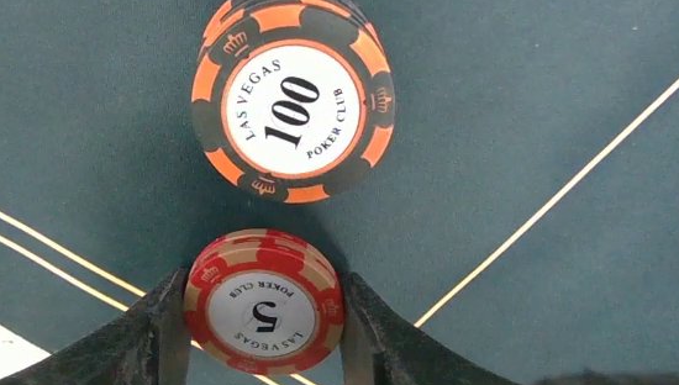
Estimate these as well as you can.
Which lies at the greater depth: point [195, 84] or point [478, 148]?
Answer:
point [478, 148]
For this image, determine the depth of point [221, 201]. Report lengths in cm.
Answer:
13.9 cm
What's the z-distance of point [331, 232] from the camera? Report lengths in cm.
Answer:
14.5 cm
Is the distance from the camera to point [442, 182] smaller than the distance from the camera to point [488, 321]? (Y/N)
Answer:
Y
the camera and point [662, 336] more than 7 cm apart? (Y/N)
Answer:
Y
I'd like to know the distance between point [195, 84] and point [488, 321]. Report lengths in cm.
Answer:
11.1 cm
